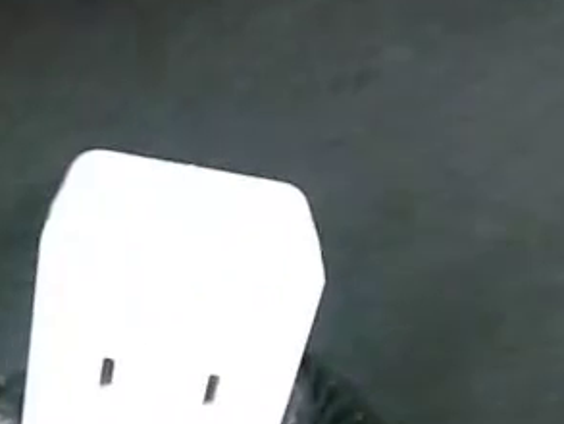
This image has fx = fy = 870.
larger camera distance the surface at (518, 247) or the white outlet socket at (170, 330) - The surface at (518, 247)
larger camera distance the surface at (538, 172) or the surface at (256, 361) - The surface at (538, 172)
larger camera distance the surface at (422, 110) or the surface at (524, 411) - The surface at (524, 411)
